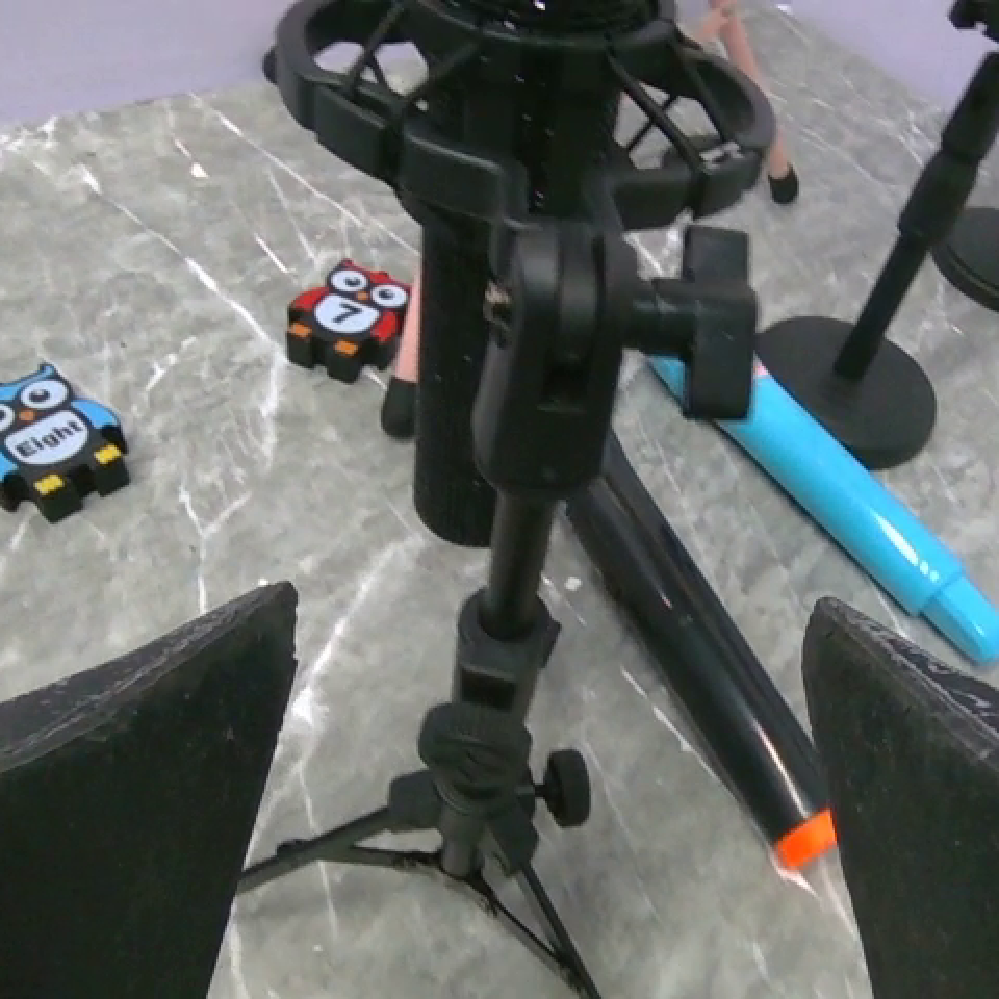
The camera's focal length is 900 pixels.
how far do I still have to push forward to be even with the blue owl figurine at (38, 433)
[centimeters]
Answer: Approx. 17.4 cm.
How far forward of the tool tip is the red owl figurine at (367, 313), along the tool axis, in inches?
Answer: The red owl figurine at (367, 313): 11.0 in.
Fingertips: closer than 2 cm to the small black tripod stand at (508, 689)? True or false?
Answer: False
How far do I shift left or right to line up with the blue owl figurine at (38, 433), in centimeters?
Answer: About 22.3 cm left, I think.
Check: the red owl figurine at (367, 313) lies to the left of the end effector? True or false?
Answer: True
